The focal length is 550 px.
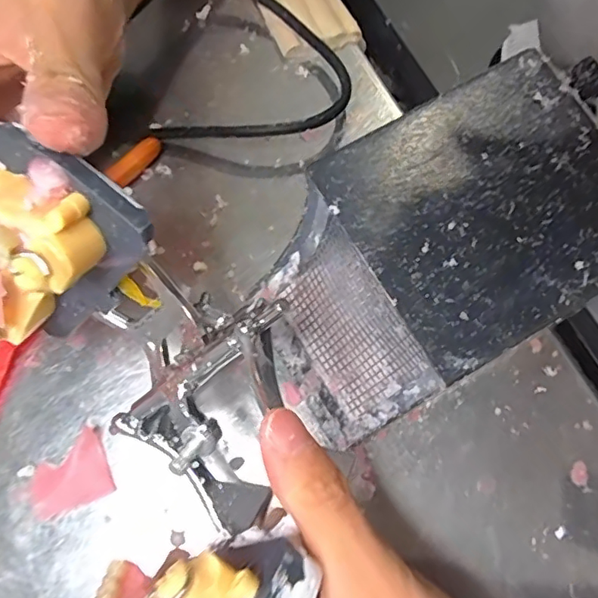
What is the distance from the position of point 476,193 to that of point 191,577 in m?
0.138

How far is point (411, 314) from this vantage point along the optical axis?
16.2cm

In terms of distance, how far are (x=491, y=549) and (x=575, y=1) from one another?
0.289 meters

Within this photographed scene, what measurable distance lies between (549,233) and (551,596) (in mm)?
151

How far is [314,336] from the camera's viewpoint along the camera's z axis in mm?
237

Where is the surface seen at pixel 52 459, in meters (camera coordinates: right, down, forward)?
(-0.106, 0.070, 0.240)

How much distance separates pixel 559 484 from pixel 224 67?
0.261 meters

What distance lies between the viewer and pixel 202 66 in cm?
30.0

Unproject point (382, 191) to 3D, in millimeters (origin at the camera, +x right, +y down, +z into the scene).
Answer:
(27, -34, 175)

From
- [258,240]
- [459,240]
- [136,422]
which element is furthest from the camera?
[258,240]

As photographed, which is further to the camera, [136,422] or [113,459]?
[113,459]

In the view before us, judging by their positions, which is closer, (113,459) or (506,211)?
(506,211)

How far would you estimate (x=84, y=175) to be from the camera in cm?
15.9

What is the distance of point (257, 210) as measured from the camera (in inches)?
10.64

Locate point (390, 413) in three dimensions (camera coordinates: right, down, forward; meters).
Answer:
(0.037, 0.046, 0.212)

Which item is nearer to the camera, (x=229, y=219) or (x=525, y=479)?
(x=525, y=479)

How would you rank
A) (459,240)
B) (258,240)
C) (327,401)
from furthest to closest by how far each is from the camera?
(258,240) → (327,401) → (459,240)

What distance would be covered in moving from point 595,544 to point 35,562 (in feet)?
0.776

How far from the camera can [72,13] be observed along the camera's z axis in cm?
17.2

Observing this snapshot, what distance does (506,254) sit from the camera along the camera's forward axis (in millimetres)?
166

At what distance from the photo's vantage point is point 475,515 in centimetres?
22.2

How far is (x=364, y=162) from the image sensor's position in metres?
0.178

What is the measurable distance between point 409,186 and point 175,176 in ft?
0.465
